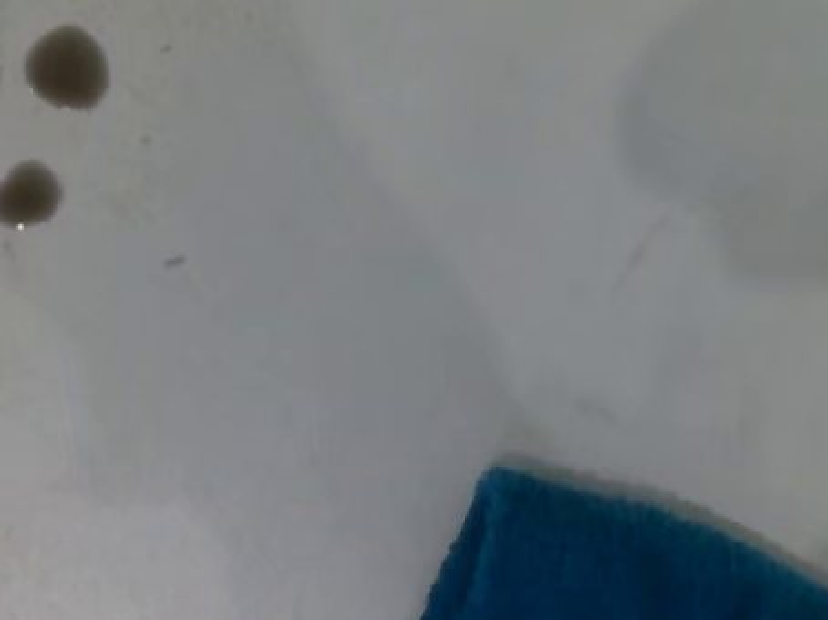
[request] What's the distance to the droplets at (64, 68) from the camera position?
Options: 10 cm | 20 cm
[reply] 20 cm
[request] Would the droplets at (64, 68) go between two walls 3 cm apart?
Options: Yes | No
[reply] Yes
